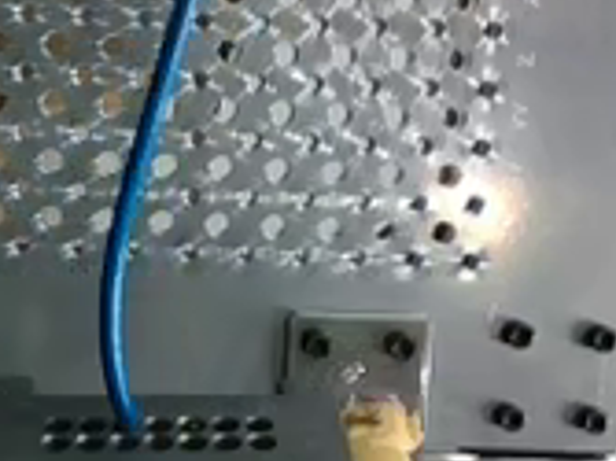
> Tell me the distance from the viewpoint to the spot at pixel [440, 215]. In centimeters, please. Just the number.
40.8
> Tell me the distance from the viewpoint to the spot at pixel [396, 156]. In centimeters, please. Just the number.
40.3
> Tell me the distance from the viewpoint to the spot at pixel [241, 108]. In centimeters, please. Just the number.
39.3
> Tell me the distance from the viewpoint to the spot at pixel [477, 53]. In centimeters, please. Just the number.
40.3
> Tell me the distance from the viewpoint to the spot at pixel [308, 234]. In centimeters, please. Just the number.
40.1
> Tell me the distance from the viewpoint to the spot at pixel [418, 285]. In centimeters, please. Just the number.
41.0
